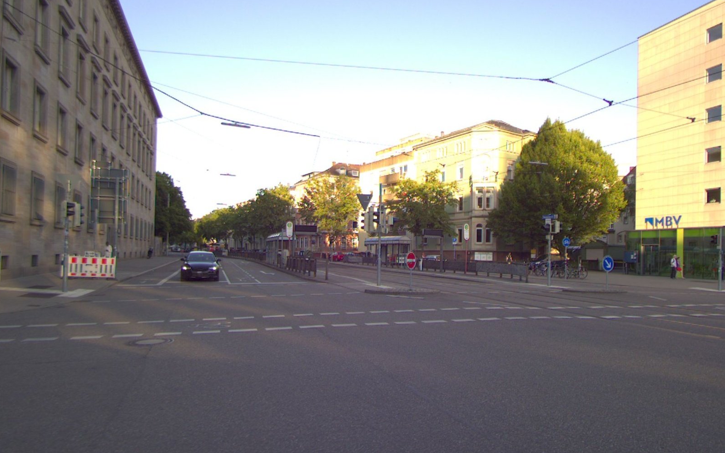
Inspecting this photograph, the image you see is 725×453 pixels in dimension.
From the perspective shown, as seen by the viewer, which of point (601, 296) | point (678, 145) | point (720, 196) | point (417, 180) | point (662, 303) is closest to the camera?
point (662, 303)

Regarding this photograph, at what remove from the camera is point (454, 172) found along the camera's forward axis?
188ft

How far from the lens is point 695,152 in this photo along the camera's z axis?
128 ft

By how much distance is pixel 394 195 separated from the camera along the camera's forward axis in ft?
218

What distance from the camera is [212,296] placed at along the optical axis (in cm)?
1400

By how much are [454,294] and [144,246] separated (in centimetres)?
5325

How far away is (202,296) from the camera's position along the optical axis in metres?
14.2

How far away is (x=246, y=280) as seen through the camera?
66.9ft

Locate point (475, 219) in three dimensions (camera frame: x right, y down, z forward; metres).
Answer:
(13.48, -0.80, 53.27)

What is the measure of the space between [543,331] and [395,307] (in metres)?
4.03

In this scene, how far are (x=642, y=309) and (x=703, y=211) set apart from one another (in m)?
33.9

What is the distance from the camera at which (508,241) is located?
55323mm

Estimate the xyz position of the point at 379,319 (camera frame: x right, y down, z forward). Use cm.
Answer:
(36, 192, 955)

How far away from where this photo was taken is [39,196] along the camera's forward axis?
22.1 meters

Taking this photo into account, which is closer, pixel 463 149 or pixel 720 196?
pixel 720 196

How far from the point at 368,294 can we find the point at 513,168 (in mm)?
37854

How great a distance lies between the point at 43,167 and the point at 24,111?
3432 millimetres

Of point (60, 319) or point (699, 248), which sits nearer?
point (60, 319)

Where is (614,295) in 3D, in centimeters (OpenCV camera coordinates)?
(928, 244, 1640)

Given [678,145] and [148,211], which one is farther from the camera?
[148,211]

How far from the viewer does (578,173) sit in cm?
4486

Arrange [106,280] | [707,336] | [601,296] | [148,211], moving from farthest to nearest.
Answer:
[148,211] → [106,280] → [601,296] → [707,336]

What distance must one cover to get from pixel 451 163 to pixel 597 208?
60.2ft
